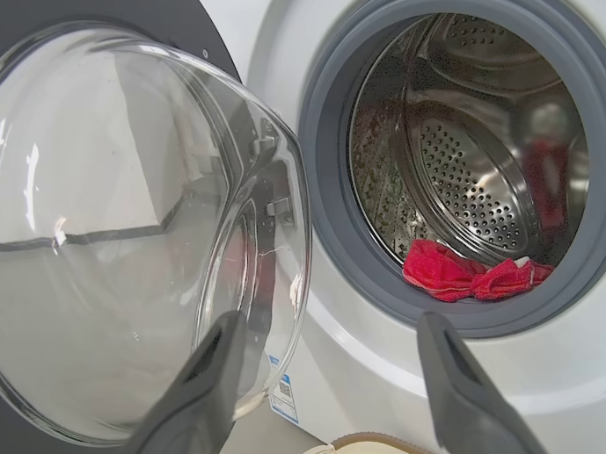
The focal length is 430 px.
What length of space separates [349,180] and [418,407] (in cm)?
30.3

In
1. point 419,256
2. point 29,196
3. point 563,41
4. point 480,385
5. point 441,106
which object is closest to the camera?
point 480,385

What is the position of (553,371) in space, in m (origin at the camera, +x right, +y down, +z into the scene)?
(0.237, 0.136, 0.382)

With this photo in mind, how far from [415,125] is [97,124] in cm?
67.0

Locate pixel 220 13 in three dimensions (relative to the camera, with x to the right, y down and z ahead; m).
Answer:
(-0.094, -0.240, 0.528)

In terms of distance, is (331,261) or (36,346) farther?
(331,261)

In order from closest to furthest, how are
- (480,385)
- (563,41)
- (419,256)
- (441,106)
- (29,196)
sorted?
(480,385) < (29,196) < (563,41) < (419,256) < (441,106)

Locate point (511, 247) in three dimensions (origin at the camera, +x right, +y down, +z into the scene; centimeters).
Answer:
(36.5, 3.5, 74.6)

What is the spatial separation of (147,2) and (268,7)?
16.5 centimetres

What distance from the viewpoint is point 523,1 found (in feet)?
1.07

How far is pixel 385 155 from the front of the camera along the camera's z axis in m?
0.81

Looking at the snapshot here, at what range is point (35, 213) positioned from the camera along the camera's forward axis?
0.23 m

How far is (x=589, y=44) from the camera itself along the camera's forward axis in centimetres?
30.3

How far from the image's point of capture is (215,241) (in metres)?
0.32

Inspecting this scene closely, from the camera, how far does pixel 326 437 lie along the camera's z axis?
0.67m

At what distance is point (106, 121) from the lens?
0.859 feet

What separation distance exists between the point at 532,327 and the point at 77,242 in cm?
38.0

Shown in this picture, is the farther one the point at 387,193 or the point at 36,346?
the point at 387,193

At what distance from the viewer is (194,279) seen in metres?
0.30

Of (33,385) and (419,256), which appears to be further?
(419,256)

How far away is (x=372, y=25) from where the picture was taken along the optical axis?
41.5cm

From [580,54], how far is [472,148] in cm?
46.4

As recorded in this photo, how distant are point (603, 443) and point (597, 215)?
0.682ft
